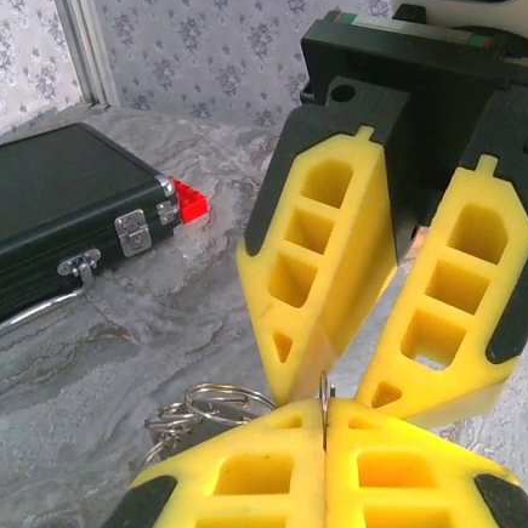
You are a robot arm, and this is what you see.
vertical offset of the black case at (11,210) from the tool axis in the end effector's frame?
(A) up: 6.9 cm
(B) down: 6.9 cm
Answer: B
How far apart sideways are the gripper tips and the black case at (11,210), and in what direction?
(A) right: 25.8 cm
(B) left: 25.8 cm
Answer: B
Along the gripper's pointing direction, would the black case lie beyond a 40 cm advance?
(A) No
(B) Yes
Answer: A
